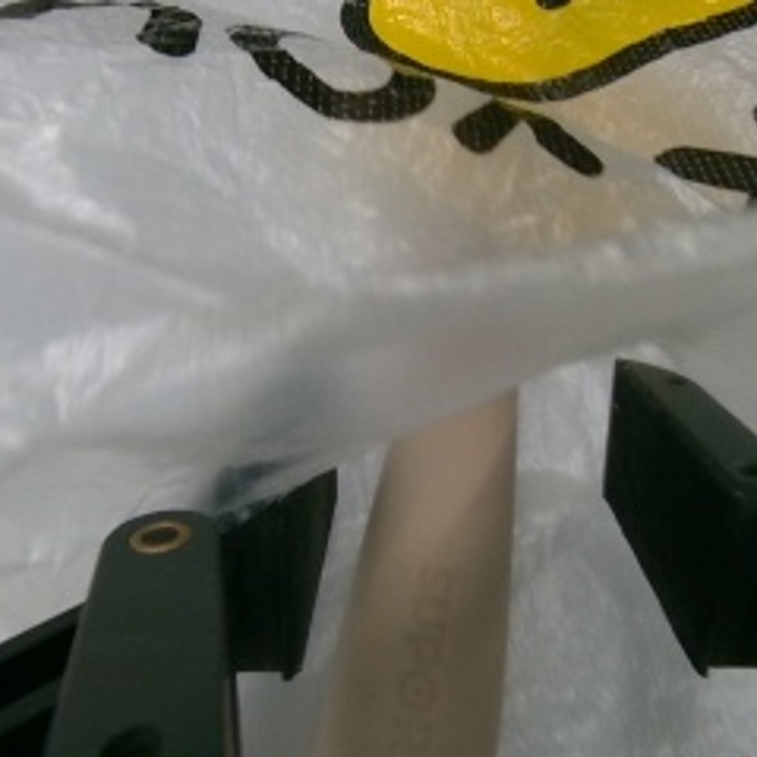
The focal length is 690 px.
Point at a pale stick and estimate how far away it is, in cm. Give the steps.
Position in the image: (430, 600)
Edge pixels: (359, 569), (510, 581)
Apparent size = √((510 − 359)² + (581 − 569)²) = 151 px
True size ≈ 1.8 cm
Depth = focal length × true size ÷ apparent size = 690 × 1.8 ÷ 151 = 8.2 cm
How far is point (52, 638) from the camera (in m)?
0.064
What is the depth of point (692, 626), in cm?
7.2
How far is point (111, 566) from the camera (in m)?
0.065
